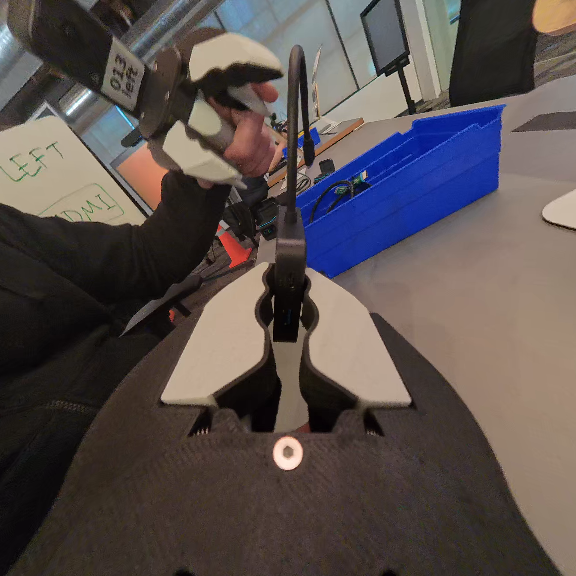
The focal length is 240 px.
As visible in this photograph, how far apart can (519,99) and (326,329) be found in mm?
780

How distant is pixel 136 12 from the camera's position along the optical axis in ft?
10.766

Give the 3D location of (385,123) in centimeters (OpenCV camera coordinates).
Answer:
(47.6, -80.6, 118.4)

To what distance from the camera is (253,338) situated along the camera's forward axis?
0.264 ft

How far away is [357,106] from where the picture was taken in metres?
4.376

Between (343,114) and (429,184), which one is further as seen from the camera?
(343,114)

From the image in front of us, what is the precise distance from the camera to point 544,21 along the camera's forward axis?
0.695ft

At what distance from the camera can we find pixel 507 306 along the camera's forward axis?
0.212 m

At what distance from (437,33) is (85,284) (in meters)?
5.703

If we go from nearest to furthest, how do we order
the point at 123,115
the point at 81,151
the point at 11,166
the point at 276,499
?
the point at 276,499 < the point at 11,166 < the point at 81,151 < the point at 123,115

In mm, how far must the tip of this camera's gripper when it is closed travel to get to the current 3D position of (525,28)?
1248

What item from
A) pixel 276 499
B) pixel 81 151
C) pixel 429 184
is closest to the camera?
pixel 276 499

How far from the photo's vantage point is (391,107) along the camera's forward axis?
14.432 feet

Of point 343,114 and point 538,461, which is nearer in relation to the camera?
point 538,461

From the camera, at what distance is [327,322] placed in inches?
3.47

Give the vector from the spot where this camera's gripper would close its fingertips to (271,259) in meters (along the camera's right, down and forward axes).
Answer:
(-0.042, -0.065, 0.490)

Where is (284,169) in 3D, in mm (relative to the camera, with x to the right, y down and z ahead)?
(-25, -843, 1725)

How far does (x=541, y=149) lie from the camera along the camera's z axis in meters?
0.351

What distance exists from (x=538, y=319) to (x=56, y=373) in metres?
0.456

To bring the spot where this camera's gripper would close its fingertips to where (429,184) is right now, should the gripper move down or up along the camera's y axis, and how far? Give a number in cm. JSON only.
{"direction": "up", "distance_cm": 12.7}

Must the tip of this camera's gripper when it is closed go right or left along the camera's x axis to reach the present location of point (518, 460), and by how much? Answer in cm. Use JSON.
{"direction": "right", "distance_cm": 13.5}

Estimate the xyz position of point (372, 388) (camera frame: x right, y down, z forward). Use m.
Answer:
(0.023, 0.027, 0.066)

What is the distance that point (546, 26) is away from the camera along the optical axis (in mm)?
209

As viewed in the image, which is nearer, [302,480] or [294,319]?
[302,480]

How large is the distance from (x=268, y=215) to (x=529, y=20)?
0.988 meters

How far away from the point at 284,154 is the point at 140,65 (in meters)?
1.851

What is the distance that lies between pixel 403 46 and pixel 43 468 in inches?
77.69
